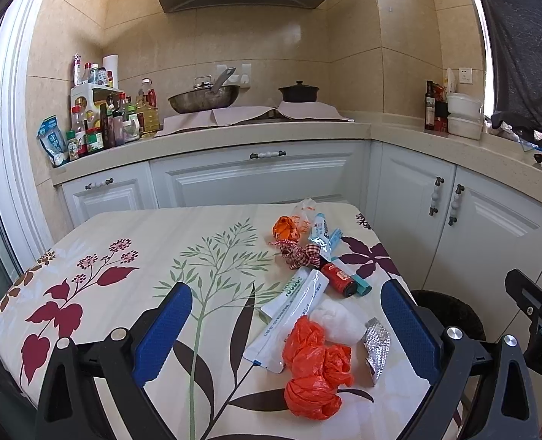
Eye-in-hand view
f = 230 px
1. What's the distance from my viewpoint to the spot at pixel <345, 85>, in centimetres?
~105.5 centimetres
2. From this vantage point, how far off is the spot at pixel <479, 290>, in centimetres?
~41.1 centimetres
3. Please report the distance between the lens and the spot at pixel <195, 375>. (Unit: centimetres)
~18.1 centimetres
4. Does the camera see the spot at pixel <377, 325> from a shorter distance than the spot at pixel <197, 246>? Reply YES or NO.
YES
